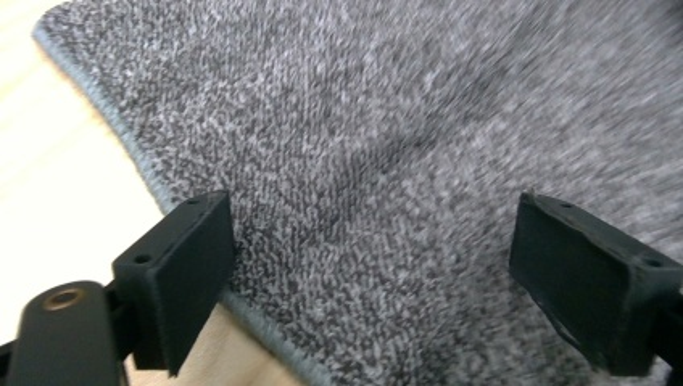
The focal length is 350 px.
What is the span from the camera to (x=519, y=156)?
120 millimetres

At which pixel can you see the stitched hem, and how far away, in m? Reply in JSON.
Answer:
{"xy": [113, 121], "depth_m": 0.121}

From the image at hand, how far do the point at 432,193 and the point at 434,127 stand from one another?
0.025 m

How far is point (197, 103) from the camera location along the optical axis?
0.124m

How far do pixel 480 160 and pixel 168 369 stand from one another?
0.107 metres

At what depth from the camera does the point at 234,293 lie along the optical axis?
0.314 feet

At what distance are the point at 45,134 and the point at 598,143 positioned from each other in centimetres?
19.4

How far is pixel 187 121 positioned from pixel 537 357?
0.125m

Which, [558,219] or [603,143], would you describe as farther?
[603,143]

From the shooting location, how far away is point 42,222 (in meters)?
0.108

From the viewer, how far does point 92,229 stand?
0.353ft

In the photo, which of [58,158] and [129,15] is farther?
[129,15]

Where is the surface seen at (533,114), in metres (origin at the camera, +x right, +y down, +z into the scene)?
(0.071, -0.029, 0.128)

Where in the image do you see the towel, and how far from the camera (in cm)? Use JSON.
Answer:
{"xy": [387, 137], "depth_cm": 12.0}

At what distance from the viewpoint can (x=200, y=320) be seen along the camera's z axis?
0.247 feet

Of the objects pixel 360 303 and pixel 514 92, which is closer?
pixel 360 303

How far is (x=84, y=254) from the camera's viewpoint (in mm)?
104

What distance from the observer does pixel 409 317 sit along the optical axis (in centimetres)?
9.3

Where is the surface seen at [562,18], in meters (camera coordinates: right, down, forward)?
(0.093, -0.074, 0.146)
